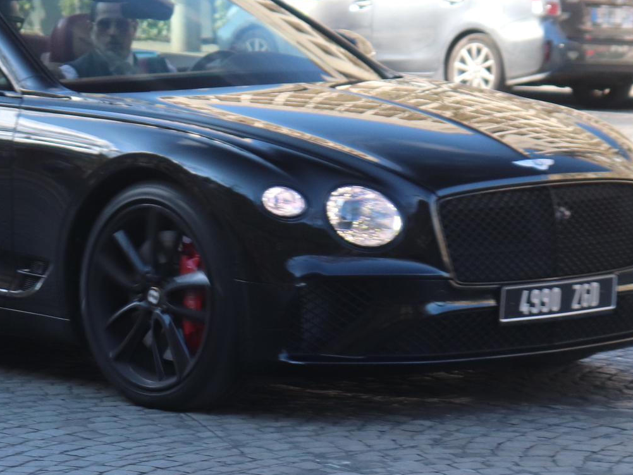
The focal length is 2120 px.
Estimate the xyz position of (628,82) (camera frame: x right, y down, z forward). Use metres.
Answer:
(2.79, -1.39, 19.15)

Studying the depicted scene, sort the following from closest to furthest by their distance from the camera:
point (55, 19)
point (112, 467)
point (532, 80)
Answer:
point (112, 467)
point (55, 19)
point (532, 80)

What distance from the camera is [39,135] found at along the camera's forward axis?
258 inches

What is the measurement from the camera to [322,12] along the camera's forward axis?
19699 mm

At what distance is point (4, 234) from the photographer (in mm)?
6616

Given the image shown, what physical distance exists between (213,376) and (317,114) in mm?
885

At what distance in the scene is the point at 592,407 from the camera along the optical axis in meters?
6.43

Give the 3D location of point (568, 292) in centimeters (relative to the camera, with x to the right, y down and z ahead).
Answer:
(73, 16, 621)

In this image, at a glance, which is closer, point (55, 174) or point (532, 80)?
point (55, 174)

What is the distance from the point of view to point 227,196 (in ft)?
19.7

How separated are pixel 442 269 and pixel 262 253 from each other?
507 mm

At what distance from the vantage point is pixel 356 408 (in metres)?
6.33

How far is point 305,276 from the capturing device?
591 centimetres

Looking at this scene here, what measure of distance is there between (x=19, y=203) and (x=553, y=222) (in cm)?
165

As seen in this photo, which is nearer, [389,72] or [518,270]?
[518,270]

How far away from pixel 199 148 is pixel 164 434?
83 cm

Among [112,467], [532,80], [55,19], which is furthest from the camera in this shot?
[532,80]

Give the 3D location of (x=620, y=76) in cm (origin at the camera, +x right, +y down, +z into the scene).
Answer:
(268, -142, 1886)

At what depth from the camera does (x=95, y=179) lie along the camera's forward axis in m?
6.35

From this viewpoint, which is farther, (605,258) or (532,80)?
(532,80)

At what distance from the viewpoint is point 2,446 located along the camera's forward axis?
19.1ft

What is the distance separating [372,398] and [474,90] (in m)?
1.27

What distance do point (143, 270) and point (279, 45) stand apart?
1.35m
